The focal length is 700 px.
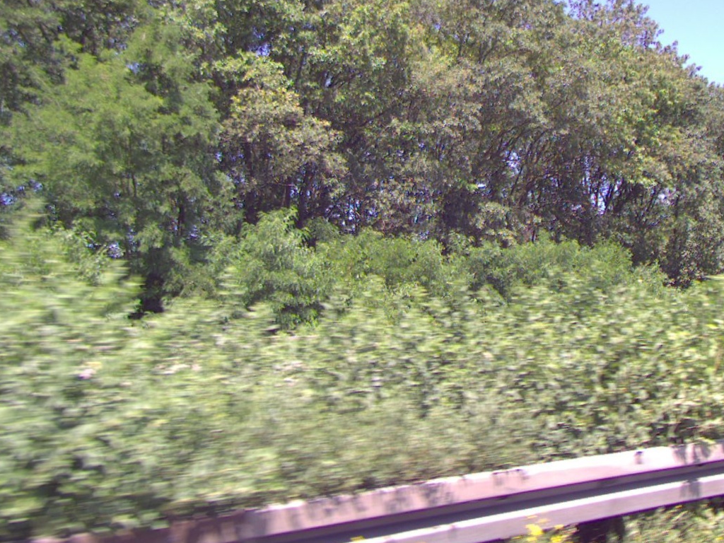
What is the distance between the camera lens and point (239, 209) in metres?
32.2

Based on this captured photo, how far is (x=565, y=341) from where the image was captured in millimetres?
3742

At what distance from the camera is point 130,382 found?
240cm

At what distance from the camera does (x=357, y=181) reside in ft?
115

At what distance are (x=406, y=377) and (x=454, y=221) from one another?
36553mm

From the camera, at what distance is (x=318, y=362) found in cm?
342

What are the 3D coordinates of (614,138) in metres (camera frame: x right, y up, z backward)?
(14.41, 7.24, -39.08)

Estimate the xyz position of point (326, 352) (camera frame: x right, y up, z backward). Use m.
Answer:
(-0.19, -0.43, -3.83)

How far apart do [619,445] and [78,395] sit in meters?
2.46

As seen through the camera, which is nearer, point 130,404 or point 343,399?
point 130,404

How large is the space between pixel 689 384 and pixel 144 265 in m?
25.6

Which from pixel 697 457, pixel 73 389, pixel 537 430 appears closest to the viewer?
pixel 73 389

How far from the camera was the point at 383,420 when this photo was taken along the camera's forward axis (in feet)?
9.80

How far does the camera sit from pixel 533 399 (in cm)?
341

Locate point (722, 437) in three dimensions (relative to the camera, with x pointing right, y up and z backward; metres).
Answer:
(1.95, -0.86, -3.65)

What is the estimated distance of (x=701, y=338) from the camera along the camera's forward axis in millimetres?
3794

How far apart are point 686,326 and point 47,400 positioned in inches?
135

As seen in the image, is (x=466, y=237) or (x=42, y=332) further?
(x=466, y=237)

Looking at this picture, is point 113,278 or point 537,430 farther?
point 537,430

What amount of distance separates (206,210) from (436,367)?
29.1m

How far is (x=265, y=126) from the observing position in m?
29.2

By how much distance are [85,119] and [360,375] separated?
22.8m

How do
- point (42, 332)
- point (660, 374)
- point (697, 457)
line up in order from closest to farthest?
point (42, 332), point (697, 457), point (660, 374)
